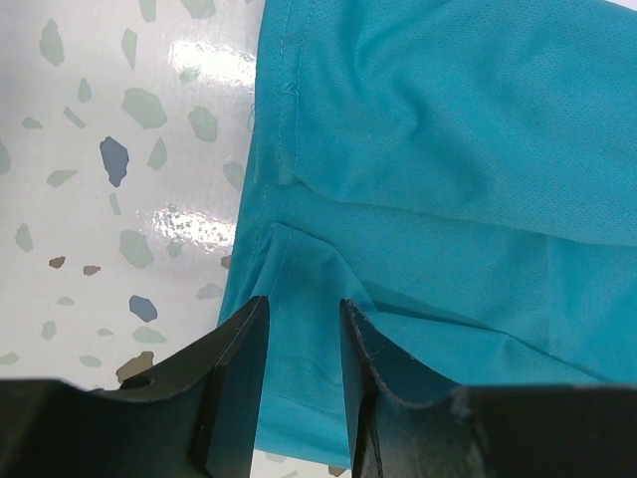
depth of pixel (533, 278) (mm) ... 183
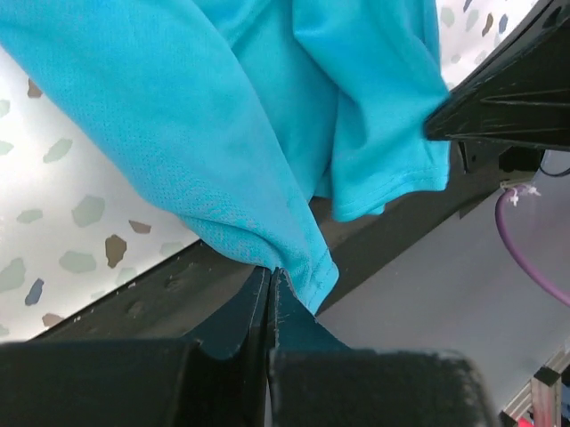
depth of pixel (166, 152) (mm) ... 158
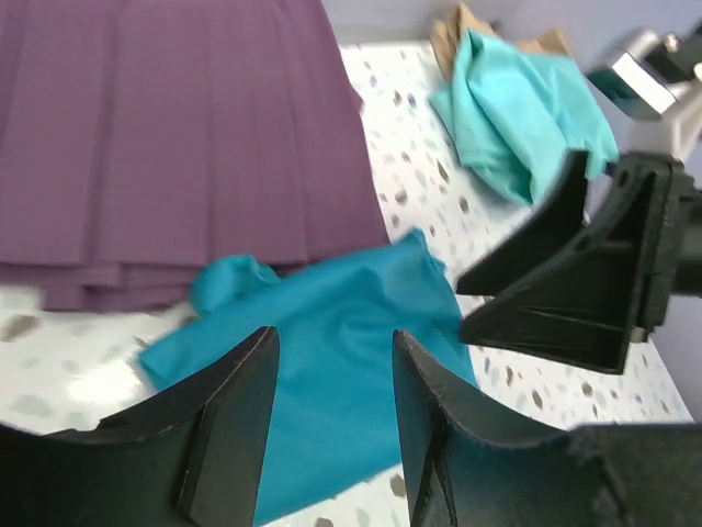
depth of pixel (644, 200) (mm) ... 182
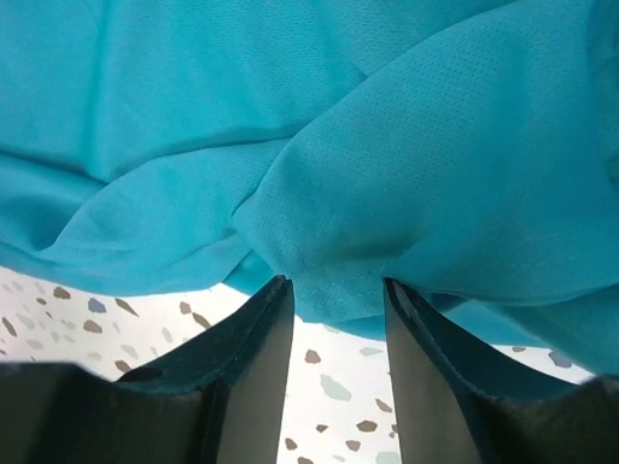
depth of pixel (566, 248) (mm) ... 120
